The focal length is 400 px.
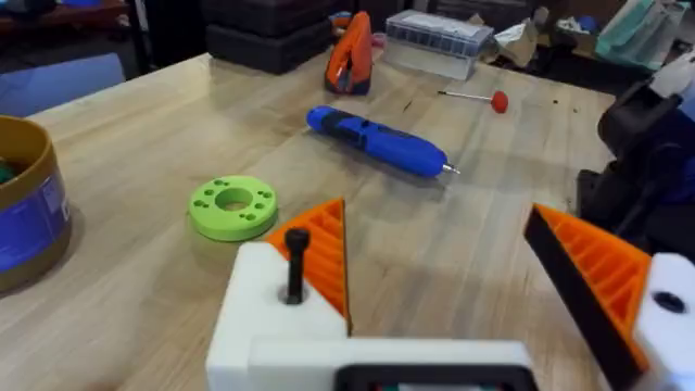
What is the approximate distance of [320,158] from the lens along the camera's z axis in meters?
0.528

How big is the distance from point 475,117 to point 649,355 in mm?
578

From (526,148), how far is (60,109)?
2.248 ft

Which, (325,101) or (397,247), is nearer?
(397,247)

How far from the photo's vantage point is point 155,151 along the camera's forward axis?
501 millimetres

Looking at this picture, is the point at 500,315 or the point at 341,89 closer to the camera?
the point at 500,315

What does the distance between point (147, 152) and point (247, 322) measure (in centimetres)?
44.5

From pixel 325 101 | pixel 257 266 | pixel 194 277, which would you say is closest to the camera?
pixel 257 266

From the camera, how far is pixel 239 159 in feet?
1.661

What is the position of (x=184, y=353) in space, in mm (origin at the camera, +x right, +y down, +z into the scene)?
(-119, 115, 294)

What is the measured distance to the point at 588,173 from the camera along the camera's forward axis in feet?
1.762

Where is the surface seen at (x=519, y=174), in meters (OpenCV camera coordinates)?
(0.242, -0.035, 0.547)

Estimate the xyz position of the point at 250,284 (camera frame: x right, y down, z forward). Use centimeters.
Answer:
(-3.2, 2.9, 13.5)

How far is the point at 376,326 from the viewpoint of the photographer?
0.330m

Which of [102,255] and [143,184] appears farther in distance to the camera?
[143,184]

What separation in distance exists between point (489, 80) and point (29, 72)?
1.378 m

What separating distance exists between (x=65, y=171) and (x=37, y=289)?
177 mm

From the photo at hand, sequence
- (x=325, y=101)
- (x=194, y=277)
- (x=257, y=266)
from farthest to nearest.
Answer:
1. (x=325, y=101)
2. (x=194, y=277)
3. (x=257, y=266)

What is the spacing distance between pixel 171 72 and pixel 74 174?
0.318 meters

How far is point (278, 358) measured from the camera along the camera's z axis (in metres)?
0.100

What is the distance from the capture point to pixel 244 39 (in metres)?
0.714

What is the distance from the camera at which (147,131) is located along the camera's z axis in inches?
21.02

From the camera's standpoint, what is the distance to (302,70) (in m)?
0.770
